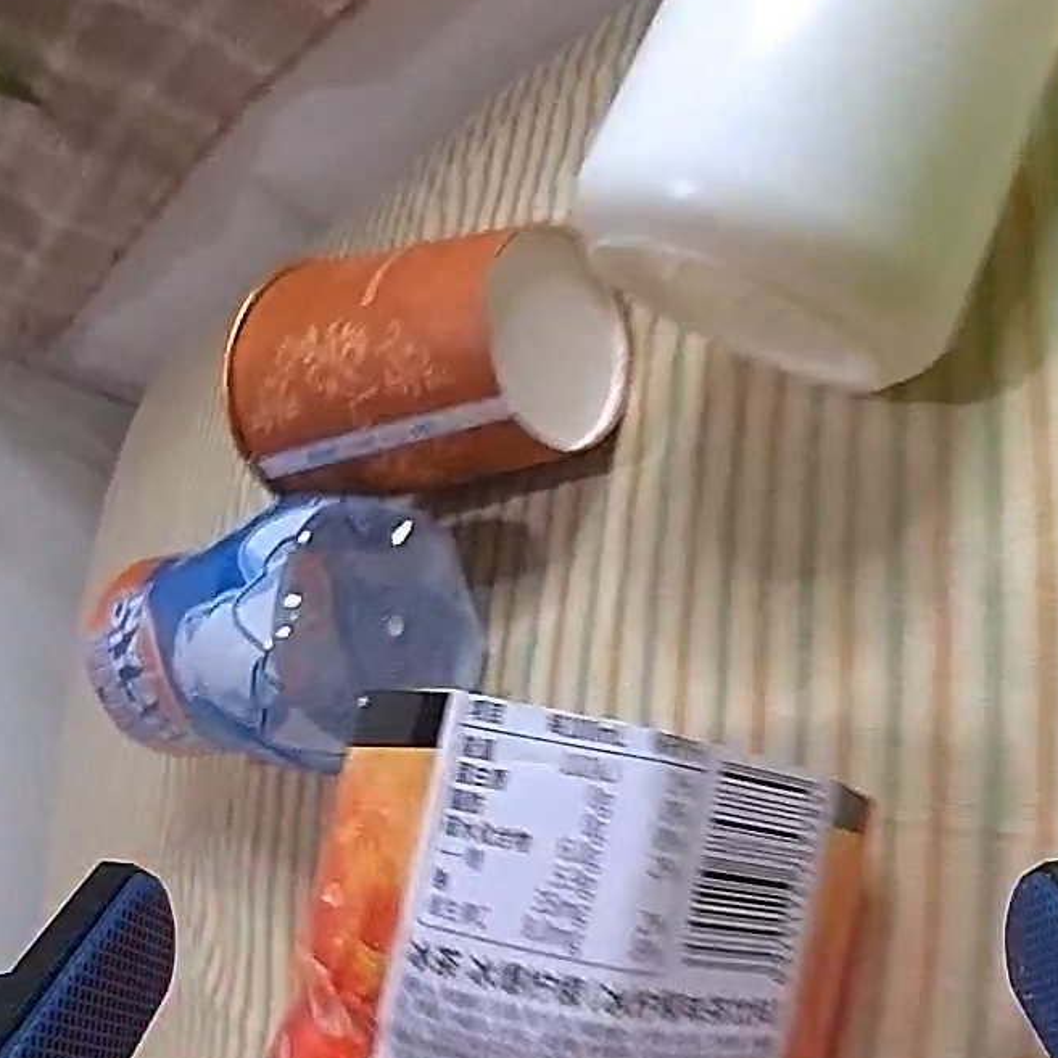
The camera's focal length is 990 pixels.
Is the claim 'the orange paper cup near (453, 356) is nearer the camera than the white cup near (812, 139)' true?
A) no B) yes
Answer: A
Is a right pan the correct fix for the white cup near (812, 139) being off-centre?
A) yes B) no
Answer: A
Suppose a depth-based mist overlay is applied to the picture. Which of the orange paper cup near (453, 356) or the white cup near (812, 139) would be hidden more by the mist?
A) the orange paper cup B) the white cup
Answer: A
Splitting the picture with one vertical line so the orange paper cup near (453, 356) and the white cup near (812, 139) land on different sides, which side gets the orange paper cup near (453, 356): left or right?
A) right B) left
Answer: B
